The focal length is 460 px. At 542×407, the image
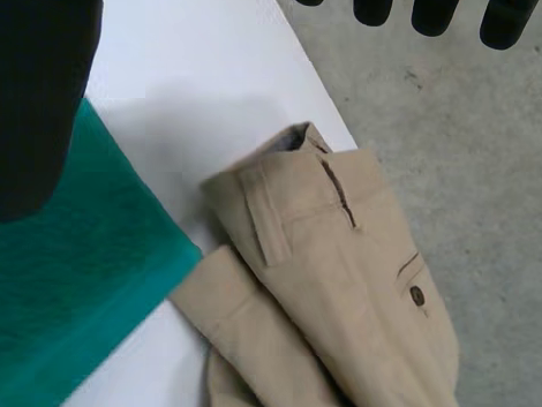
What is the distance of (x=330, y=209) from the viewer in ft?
0.859

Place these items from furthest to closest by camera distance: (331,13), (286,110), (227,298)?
(331,13) → (286,110) → (227,298)

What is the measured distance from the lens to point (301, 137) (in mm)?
373

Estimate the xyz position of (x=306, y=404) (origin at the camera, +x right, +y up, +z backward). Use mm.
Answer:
(17, -97, -222)

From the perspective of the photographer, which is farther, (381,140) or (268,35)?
(381,140)

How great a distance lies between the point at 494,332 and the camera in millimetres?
659

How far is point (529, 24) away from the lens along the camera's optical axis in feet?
1.650

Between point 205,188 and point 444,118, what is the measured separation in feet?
1.411

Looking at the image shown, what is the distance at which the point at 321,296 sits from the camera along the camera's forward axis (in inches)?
9.07

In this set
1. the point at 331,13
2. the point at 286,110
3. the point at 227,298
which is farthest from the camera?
the point at 331,13

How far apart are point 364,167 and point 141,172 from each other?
0.556 ft

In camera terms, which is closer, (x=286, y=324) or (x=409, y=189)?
(x=286, y=324)

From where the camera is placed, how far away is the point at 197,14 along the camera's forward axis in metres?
0.386

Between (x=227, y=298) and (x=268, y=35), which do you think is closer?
(x=227, y=298)

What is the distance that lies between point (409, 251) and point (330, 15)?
14.03 inches

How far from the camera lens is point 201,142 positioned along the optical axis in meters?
0.314

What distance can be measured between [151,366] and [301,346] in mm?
77

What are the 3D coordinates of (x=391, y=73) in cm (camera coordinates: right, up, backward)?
(15.6, 16.9, -57.8)

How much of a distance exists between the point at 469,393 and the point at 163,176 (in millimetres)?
662

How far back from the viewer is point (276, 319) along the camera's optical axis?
0.242 m

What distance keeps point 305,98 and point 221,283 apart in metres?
0.338

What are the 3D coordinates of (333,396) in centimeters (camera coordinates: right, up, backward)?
(3.3, -10.0, -23.9)

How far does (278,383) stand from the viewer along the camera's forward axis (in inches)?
8.74
